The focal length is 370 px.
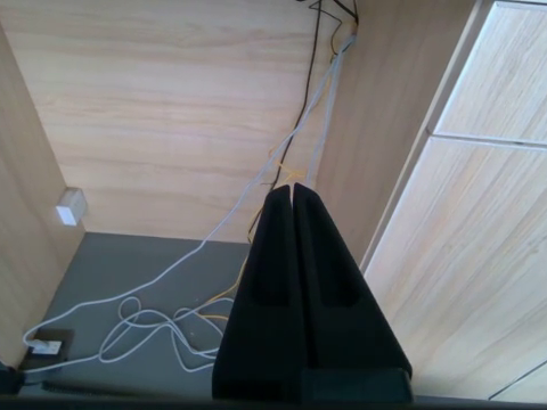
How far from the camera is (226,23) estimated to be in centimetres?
79.2

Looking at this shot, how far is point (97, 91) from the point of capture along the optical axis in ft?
2.978

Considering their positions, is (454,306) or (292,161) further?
(292,161)

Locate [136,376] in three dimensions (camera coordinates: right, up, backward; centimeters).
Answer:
(-36.0, -45.1, -98.1)

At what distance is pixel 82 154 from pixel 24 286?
14.81 inches

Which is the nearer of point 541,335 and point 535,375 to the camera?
point 541,335

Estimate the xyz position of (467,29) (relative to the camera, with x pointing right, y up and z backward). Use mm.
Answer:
(175, 159, -351)

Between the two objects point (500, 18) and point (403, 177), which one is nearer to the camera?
point (500, 18)

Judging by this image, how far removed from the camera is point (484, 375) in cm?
82.7

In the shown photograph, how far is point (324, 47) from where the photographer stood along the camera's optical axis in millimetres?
805

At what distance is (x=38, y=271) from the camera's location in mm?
1014

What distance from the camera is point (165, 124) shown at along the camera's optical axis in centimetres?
96.7

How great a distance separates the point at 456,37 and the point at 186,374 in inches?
37.85

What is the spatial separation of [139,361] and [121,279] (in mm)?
266

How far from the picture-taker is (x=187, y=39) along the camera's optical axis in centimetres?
81.6

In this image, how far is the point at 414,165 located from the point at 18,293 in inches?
38.93

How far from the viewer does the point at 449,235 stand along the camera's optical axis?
0.502 metres

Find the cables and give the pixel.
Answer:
[166,322]
